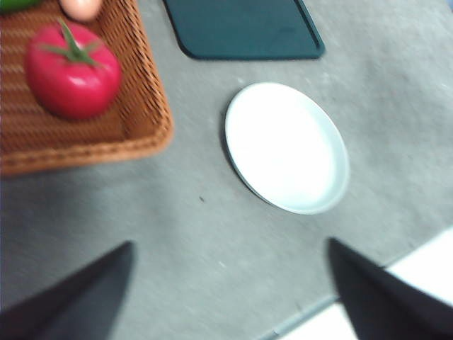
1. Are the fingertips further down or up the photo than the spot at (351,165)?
down
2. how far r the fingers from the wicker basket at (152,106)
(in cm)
22.5 cm
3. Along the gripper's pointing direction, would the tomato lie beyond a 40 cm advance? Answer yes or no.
no
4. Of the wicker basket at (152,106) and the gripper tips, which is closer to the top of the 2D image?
the wicker basket at (152,106)
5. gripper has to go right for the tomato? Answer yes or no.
no
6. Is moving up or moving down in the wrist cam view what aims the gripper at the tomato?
up
